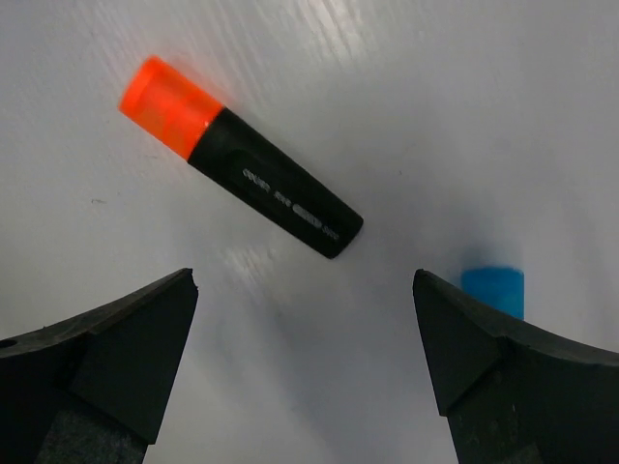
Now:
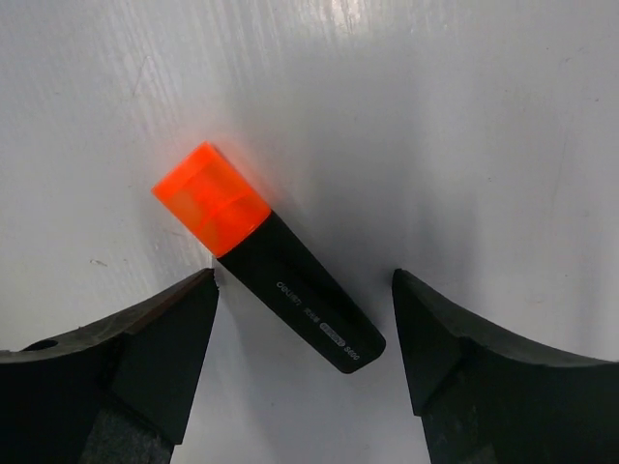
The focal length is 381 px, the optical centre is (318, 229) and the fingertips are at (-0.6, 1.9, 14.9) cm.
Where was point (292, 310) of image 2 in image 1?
[264, 198]
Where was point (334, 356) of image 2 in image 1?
[313, 239]
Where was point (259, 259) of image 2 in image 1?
[221, 152]
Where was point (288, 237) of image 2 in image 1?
[245, 130]
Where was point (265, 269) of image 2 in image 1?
[228, 160]
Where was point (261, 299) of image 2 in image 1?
[235, 194]
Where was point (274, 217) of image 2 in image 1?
[229, 114]
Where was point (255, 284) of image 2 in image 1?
[225, 178]
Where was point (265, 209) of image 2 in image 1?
[217, 106]
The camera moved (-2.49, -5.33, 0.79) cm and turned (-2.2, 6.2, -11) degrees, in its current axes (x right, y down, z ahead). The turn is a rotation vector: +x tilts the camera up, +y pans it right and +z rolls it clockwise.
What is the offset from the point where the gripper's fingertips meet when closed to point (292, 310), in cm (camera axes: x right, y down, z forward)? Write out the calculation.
In image 1: (264, 198)
Lens distortion: small
With the camera's turn undone = (264, 198) rotated by (2.2, -6.2, 11) degrees = (230, 168)
Shift in y = 168 - 310 = -142 px
Pixels from centre = 168 - 229 = -61 px
Depth = (focal length * move down - pixels from centre * move ahead) / shift = (381 * (-5.33) - (-61) * 0.79) / (-142) = (-2030.73 - (-48.19)) / (-142) = -1982.54 / (-142) = 14.0 cm
Right of the camera = (x - centre x) * depth / focal length = (292 - 318) * 14.0 / 381 = -1.0 cm
Down from the camera = (y - centre y) * depth / focal length = (310 - 229) * 14.0 / 381 = 3.0 cm
Offset = (right, down, depth) - fingertips = (-1.0, 3.0, 14.0) - (-0.6, 1.9, 14.9) = (-0.4, 1.1, -0.9) cm
Between the fingers? yes
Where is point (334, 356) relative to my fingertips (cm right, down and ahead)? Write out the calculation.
In image 1: (313, 239)
Lens distortion: small
With the camera's turn undone = (313, 239) rotated by (2.2, -6.2, 11) degrees = (271, 219)
Shift in y = 219 - 356 = -137 px
Pixels from centre = 219 - 229 = -10 px
Depth = (focal length * move down - pixels from centre * move ahead) / shift = (381 * (-5.33) - (-10) * 0.79) / (-137) = (-2030.73 - (-7.9)) / (-137) = -2022.83 / (-137) = 14.8 cm
Right of the camera = (x - centre x) * depth / focal length = (334 - 318) * 14.8 / 381 = 0.6 cm
Down from the camera = (y - centre y) * depth / focal length = (356 - 229) * 14.8 / 381 = 4.9 cm
Offset = (right, down, depth) - fingertips = (0.6, 4.9, 14.8) - (-0.6, 1.9, 14.9) = (1.2, 3.0, -0.1) cm
Between the fingers? maybe
